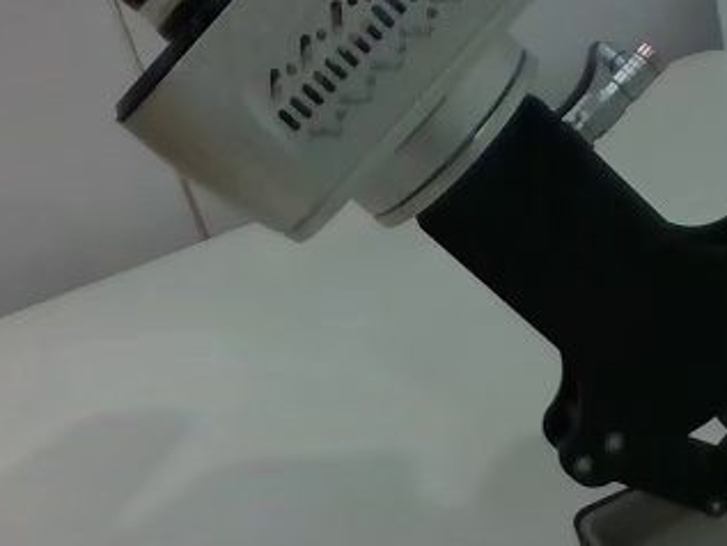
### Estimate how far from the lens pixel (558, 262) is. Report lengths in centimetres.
33.7 cm.

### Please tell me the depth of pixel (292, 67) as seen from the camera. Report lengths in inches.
11.7 in.

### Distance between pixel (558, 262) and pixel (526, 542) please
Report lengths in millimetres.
209 mm.

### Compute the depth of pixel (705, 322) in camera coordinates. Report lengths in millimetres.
345 mm.

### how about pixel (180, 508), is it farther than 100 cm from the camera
No.

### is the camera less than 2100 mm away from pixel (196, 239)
Yes.

